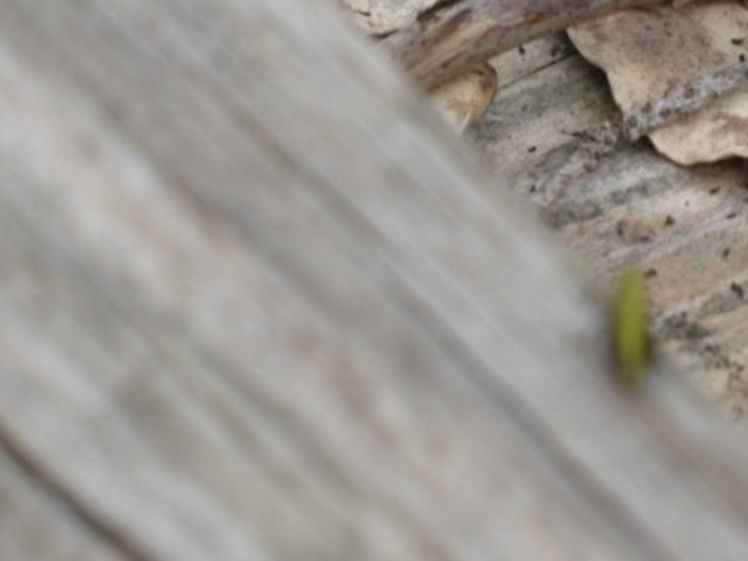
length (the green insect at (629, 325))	0.01 meters
